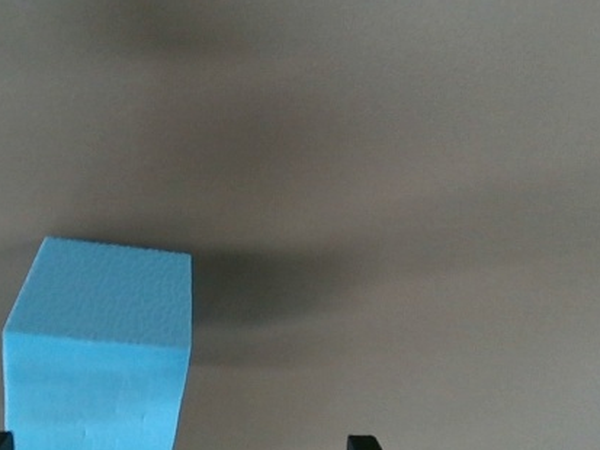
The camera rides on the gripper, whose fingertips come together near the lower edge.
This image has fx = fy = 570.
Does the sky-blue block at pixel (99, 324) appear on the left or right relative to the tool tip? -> Left
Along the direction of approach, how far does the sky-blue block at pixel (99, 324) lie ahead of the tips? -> 3.1 cm
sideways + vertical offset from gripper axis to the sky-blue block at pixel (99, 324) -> Left 3.0 cm; up 2.8 cm
